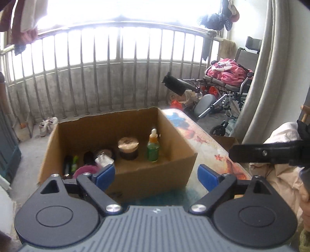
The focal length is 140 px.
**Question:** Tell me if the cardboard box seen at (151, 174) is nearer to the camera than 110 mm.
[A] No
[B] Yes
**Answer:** A

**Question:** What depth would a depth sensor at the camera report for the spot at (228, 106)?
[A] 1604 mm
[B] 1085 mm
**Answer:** B

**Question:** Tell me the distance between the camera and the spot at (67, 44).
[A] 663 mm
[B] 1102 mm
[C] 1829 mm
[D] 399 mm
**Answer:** B

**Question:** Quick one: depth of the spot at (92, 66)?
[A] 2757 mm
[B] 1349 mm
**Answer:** B

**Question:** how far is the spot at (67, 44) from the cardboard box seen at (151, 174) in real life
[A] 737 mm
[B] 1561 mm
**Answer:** B

